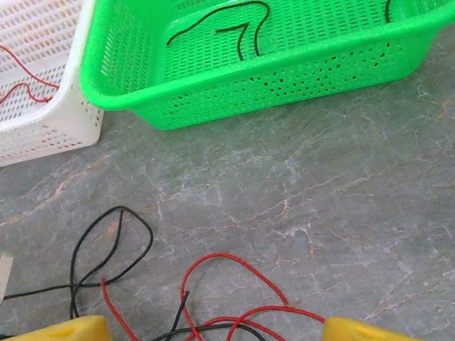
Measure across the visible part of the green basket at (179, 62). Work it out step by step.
Actual size ≈ 33.4 cm
Edges: (82, 64), (419, 64)
Apparent size = 419 - 82 = 337 px
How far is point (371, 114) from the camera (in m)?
0.332
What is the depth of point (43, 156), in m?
0.471
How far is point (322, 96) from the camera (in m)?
0.360
